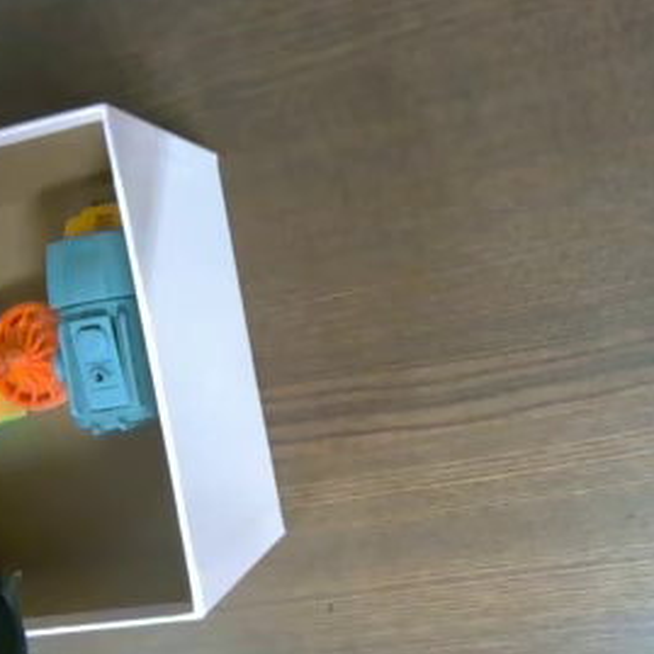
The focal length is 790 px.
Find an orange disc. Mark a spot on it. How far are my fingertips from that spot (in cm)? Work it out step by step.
Where the fingertips would meet: pixel (344, 620), depth ~ 9.5 cm
Orange disc: pixel (25, 341), depth ~ 37.0 cm
Ahead = object depth - fingertip depth = 37.0 - 9.5 = 27.5 cm
Right of the fingertips ~ -15.0 cm
Down from the fingertips ~ -3.0 cm
Straight-line distance = sqrt(ahead**2 + right**2 + down**2) = sqrt(27.5**2 + (-15.0)**2 + (-3.0)**2) = 31.5 cm
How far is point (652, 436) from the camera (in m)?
0.342
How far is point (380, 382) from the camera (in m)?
0.367
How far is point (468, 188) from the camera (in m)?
0.354
